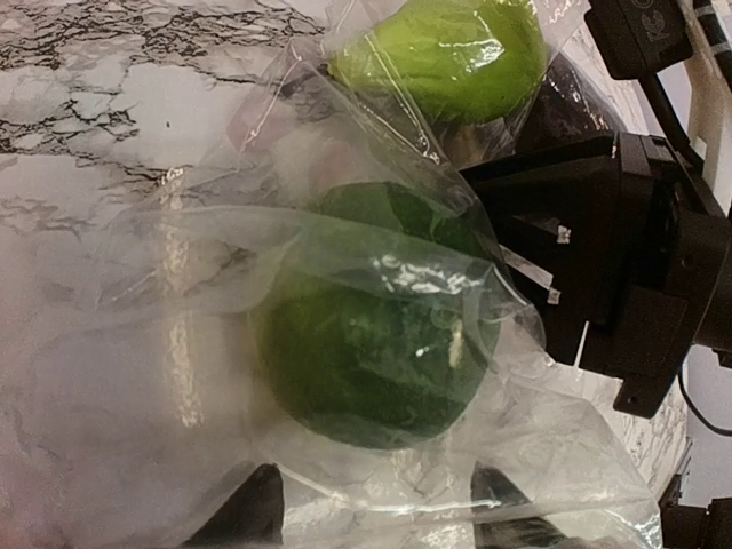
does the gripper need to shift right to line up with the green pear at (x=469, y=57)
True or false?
True
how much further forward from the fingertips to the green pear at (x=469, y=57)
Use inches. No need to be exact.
3
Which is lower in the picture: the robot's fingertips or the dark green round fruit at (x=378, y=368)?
The robot's fingertips
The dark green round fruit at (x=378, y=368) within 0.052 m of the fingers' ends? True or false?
True
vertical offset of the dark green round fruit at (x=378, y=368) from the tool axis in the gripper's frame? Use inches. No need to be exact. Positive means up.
1
